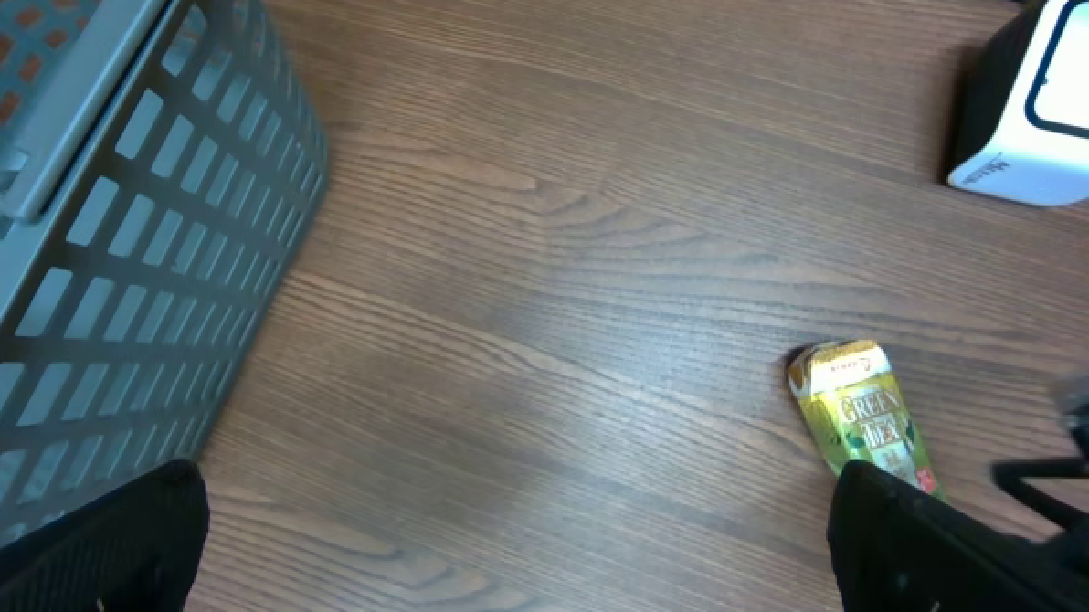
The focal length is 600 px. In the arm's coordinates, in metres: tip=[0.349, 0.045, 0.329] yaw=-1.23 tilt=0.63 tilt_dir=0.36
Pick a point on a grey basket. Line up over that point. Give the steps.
Grey basket: at (108, 267)
Spot straight below the gripper: (510, 415)
Offset right in the picture ≈ -0.159 m
Offset up in the picture ≈ 0.064 m
Picture right, in the arm's axes = (cos(yaw), sin(yaw)) = (cos(-1.23), sin(-1.23)) = (0.334, -0.942)
Picture up, in the arm's axes = (-sin(yaw), cos(yaw)) = (0.942, 0.334)
Move = offset right × picture right + offset up × picture up = -0.159 × (0.334, -0.942) + 0.064 × (0.942, 0.334) = (0.007, 0.171) m
Goal = tip + move = (0.349, 0.045) + (0.007, 0.171) = (0.356, 0.216) m
Length of the move = √(0.007² + 0.171²) = 0.171 m
Lined up already (within 0.02 m)? 0.171 ≥ 0.02, so no
